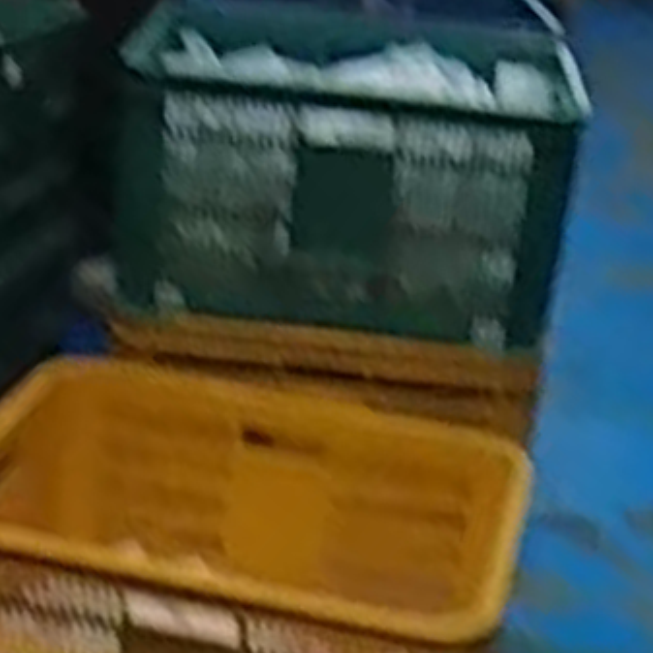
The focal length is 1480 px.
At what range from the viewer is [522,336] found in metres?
1.654

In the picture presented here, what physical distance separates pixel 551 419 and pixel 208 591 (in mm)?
830

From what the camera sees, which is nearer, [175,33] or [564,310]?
[175,33]

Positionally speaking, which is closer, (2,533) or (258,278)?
(2,533)

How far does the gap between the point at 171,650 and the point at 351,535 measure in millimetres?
387

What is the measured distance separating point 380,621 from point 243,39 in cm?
83.6

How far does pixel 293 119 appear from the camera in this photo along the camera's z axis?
1.535 metres

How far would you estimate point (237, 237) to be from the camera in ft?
5.207

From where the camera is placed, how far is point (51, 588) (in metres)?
1.258

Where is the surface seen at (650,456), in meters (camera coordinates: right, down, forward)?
(0.440, 0.177, 1.997)

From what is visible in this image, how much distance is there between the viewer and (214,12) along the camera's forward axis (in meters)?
1.784

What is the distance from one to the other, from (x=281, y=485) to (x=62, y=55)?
0.529 meters

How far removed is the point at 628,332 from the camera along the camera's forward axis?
233.2 cm

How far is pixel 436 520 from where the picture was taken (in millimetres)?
1598

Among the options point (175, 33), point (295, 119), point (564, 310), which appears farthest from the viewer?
point (564, 310)

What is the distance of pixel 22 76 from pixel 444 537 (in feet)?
2.209

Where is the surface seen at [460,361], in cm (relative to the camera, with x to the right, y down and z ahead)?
(14.8, 3.9, 163.0)

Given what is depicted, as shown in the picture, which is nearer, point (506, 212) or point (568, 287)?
point (506, 212)

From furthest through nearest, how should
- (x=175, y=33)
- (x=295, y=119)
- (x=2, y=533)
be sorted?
(x=175, y=33) → (x=295, y=119) → (x=2, y=533)

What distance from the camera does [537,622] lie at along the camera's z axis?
1.866 meters

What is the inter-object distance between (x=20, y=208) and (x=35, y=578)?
551 millimetres

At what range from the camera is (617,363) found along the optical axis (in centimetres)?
216.8

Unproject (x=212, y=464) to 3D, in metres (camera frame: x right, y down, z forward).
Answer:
(-0.119, 0.144, 1.556)
